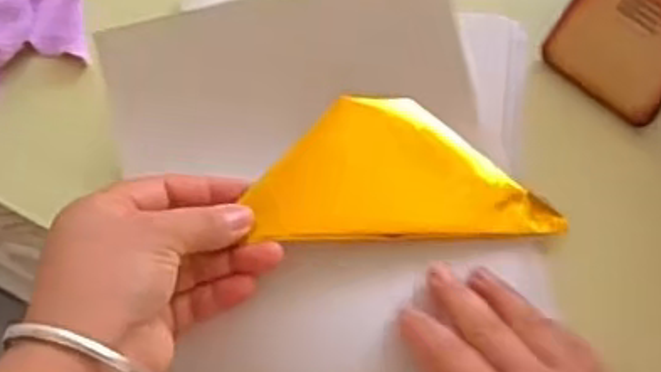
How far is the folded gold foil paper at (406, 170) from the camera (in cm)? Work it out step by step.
Endpoints: (250, 229), (565, 223)
True span ≈ 15.9 cm
Apparent span = √((565 - 250)² + (229 - 223)²) = 315 px
Focal length ≈ 980 px
Depth = focal length × true span / apparent span = 980 × 15.9 / 315 = 49.5 cm
